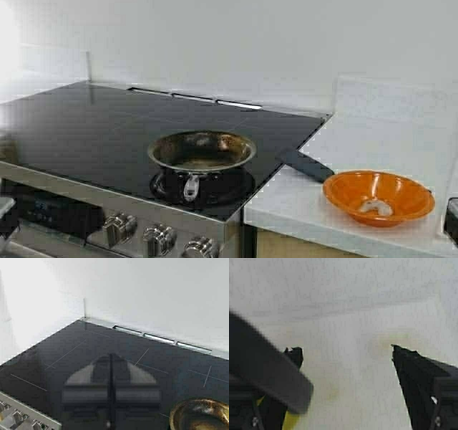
Measured from the camera, the farther of the point at 42,303 and the pan @ 200,415 is the point at 42,303.
The Euclidean distance from the pan @ 200,415 to the point at 179,419 measures 6.7 cm.
Relative to the camera, the point at 98,284 sits at a depth of 100.4 cm.
The camera depth at the point at 191,341 is 96.0 cm.
The distance between the lens and the point at 74,273 is 102.7 cm.
In terms of distance to the camera, between the point at 138,357 and the point at 43,386 the larger belongs to the point at 138,357.
Along the camera's viewing axis, the point at 179,419 is 62.3 cm out.
